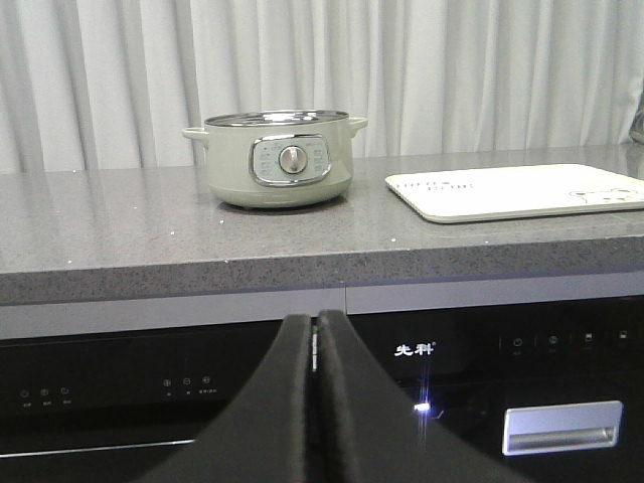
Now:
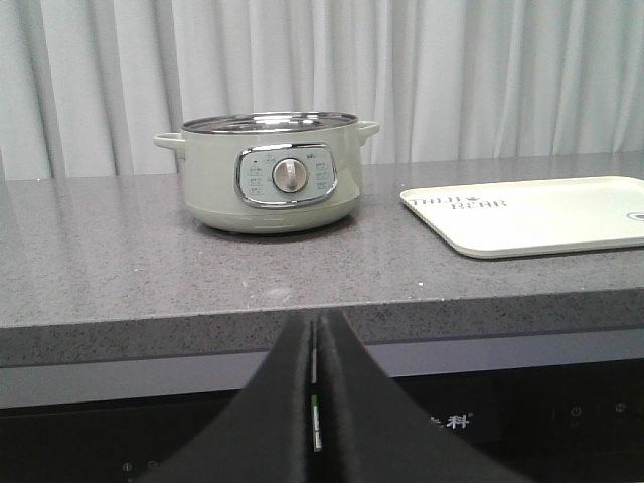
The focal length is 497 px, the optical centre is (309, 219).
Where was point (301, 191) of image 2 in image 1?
[302, 172]
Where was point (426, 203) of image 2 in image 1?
[407, 186]
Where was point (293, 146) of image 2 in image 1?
[295, 136]
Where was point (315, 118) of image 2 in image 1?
[314, 115]
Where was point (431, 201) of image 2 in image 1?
[411, 185]
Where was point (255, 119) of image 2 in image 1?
[264, 116]
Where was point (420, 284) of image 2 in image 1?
[392, 240]
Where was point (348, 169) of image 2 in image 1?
[340, 156]
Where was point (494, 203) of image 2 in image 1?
[463, 186]
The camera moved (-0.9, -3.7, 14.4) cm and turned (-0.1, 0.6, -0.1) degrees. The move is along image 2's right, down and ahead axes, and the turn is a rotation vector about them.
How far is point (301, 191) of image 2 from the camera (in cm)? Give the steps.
In image 1: (302, 172)
Lens distortion: small
Without the rotation = (302, 172) rotated by (0.1, -0.6, 0.1) degrees = (297, 171)
Shift in y = 171 - 191 = -20 px
Pixels from centre = 171 - 219 = -48 px
Depth = (focal length · move down - pixels from centre · move ahead) / shift = (497 · (-3.7) - (-48) · 14.4) / (-20) = (-1838.9 - (-691.2)) / (-20) = -1147.7 / (-20) = 57.4 cm
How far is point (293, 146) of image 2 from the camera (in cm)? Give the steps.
In image 1: (295, 136)
Lens distortion: small
Without the rotation = (295, 136) rotated by (0.1, -0.6, 0.1) degrees = (290, 135)
Shift in y = 135 - 146 = -11 px
Pixels from centre = 135 - 219 = -84 px
Depth = (focal length · move down - pixels from centre · move ahead) / shift = (497 · (-3.7) - (-84) · 14.4) / (-11) = (-1838.9 - (-1209.6)) / (-11) = -629.3 / (-11) = 57.2 cm
